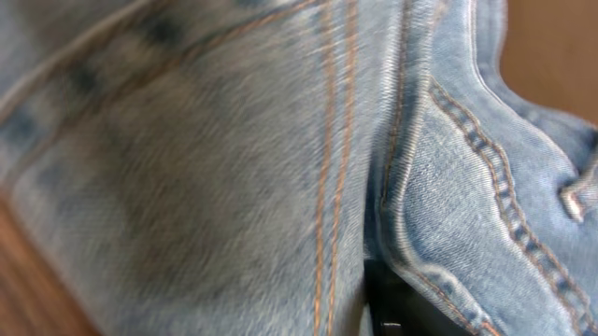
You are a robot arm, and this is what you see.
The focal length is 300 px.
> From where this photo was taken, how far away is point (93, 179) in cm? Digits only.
7.6
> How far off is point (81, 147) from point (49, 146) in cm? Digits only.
0.8
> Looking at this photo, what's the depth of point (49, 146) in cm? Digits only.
7.7
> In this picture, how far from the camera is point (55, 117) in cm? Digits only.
7.7
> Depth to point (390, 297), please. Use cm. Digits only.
7.5
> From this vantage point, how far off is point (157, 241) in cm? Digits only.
7.4
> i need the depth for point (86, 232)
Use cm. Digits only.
7.6
